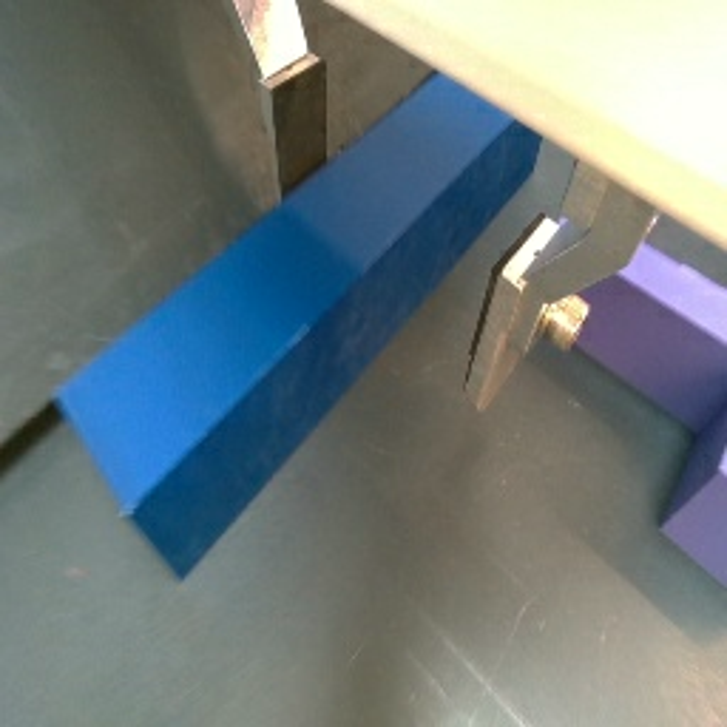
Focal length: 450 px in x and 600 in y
Need depth of the spot at pixel 80,518 from the camera. Answer in a sentence.
Answer: In this image, the depth of the spot at pixel 80,518 is roughly 13.6 centimetres.
Need depth of the spot at pixel 211,663 from the camera. Answer in a sentence.
Answer: In this image, the depth of the spot at pixel 211,663 is roughly 11.7 centimetres.
Need depth of the spot at pixel 665,438 from the camera. Answer in a sentence.
Answer: In this image, the depth of the spot at pixel 665,438 is roughly 14.5 centimetres.
Need depth of the spot at pixel 492,117 from the camera. Answer in a sentence.
Answer: In this image, the depth of the spot at pixel 492,117 is roughly 16.7 centimetres.
Need depth of the spot at pixel 404,310 from the camera. Answer in a sentence.
Answer: In this image, the depth of the spot at pixel 404,310 is roughly 16.5 centimetres.
